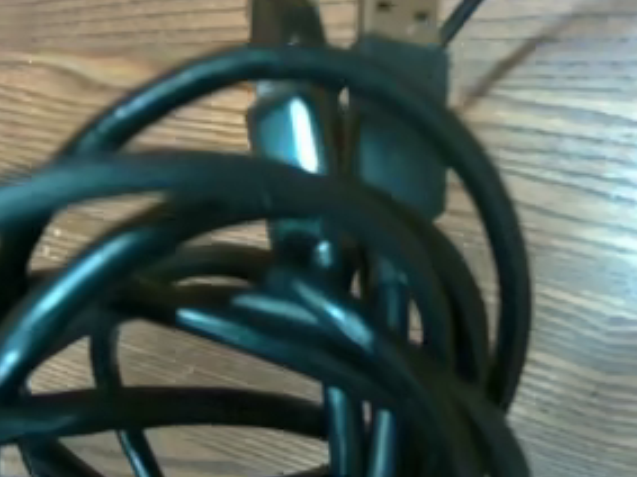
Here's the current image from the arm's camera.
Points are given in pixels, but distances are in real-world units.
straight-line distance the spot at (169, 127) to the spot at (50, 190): 27.4 cm.
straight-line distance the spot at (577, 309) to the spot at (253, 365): 13.0 cm.
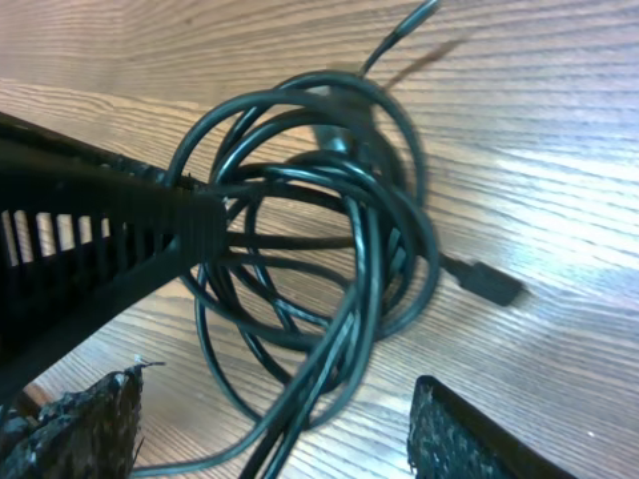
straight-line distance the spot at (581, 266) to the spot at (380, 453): 16.8 cm.
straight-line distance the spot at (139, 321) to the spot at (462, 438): 39.1 cm.
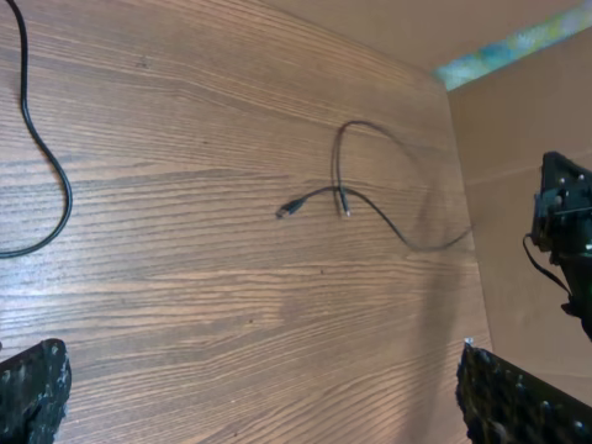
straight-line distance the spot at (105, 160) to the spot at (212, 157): 12.4 cm.
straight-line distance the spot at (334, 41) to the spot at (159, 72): 34.1 cm.
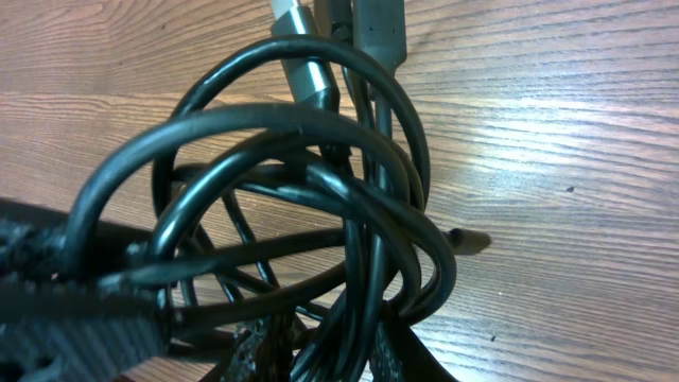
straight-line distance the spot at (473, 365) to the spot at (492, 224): 10.7 cm.
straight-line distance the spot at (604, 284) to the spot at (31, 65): 76.4 cm.
